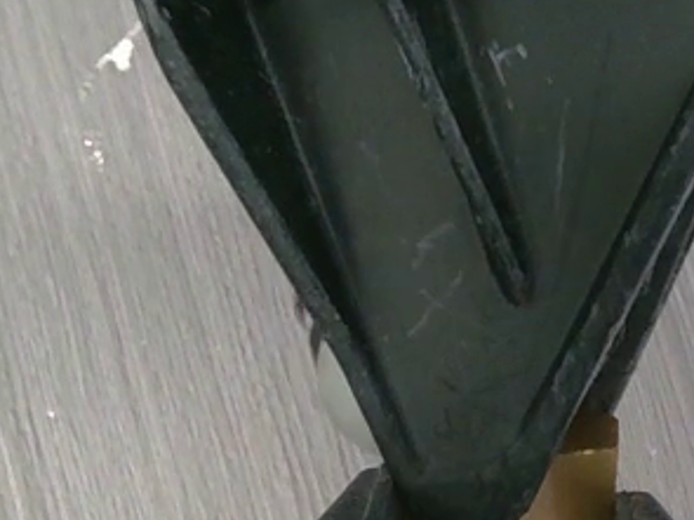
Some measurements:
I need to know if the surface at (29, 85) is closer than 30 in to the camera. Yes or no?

Yes.

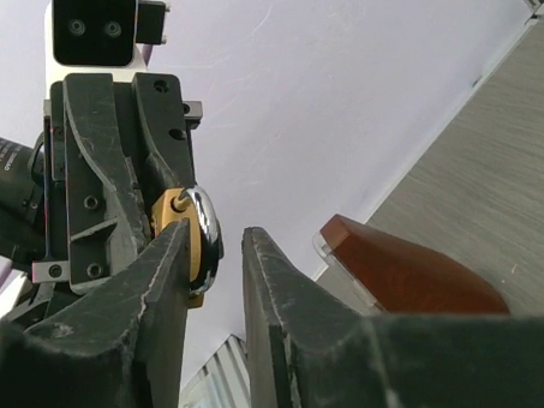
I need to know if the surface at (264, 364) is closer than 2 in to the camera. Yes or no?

No.

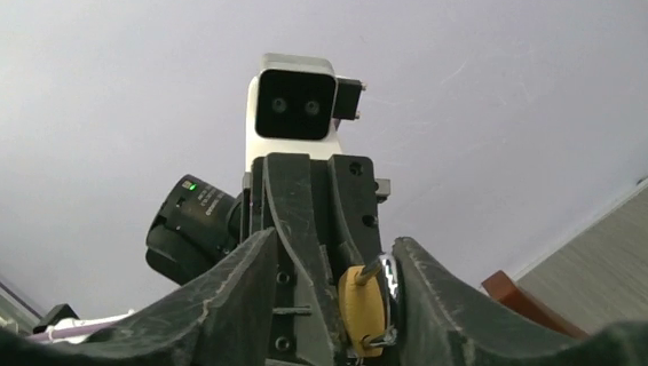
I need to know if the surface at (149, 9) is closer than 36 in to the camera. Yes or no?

Yes.

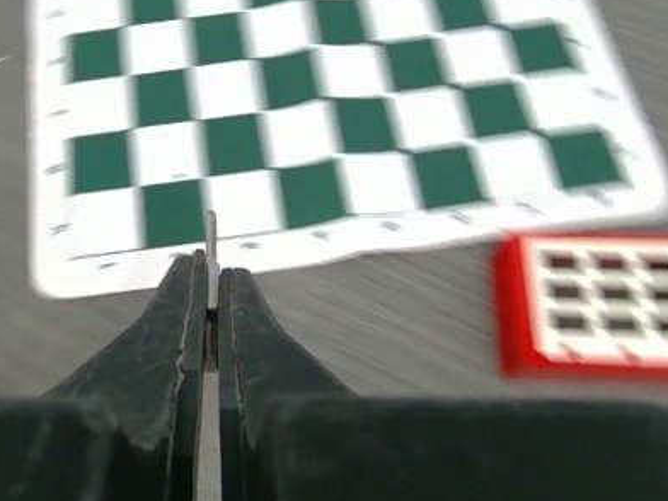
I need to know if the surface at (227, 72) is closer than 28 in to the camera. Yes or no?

Yes.

